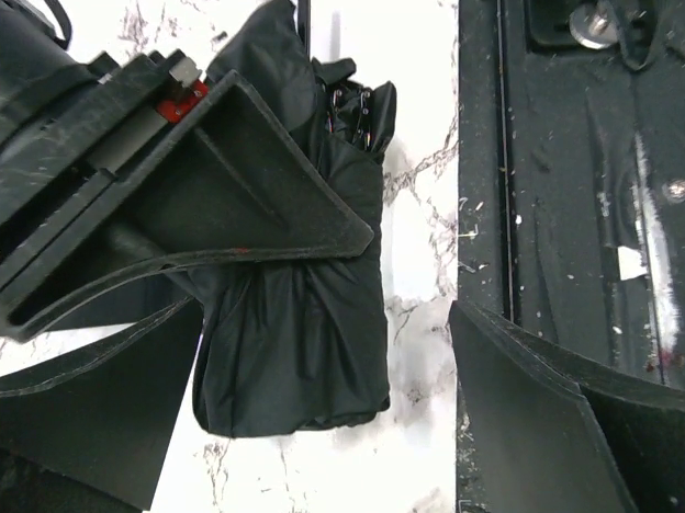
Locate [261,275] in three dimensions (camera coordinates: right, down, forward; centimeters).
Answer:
(-3.1, 0.7, 16.7)

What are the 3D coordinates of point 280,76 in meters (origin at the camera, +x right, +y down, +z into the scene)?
(-0.025, -0.073, 0.173)

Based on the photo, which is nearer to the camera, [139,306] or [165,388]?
[165,388]

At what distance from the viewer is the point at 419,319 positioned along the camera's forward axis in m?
0.208

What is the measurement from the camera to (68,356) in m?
0.093

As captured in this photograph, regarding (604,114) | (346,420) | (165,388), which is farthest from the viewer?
(604,114)

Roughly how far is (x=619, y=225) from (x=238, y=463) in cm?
21.6

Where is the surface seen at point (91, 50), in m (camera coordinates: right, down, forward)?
(-0.161, -0.132, 0.275)

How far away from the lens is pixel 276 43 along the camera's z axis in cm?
17.4

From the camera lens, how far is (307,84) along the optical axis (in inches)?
6.87

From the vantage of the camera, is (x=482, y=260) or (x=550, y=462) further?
(x=482, y=260)

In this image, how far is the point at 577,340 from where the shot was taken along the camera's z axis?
196mm

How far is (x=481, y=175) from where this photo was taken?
224 mm

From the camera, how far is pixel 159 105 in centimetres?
13.4

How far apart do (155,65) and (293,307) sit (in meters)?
0.092

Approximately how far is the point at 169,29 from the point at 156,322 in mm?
232

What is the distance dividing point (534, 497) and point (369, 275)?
105 millimetres

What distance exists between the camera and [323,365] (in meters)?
0.160

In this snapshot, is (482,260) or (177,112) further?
(482,260)

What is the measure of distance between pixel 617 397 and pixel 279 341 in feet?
0.380

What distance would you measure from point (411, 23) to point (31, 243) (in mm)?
228

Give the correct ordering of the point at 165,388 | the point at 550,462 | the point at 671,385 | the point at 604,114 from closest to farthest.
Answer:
the point at 550,462 → the point at 165,388 → the point at 671,385 → the point at 604,114

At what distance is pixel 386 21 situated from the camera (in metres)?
0.253
